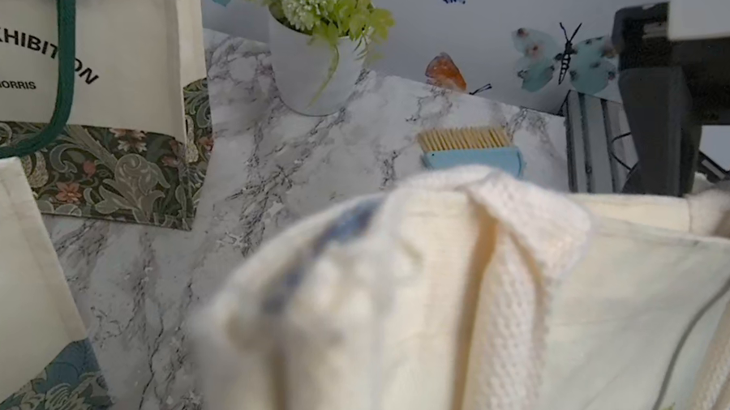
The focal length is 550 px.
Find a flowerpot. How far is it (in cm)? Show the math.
Location: (315, 91)
Opposite edges: (272, 60), (354, 85)
Apparent span = sqrt((354 - 272)^2 + (85 - 60)^2) = 86 px
Actual span: about 10.1 cm
Distance from the camera = focal length * actual span / apparent span = 550 * 10.1 / 86 = 64.6 cm
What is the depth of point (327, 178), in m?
0.611
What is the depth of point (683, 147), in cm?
20.7
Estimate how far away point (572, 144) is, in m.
0.690
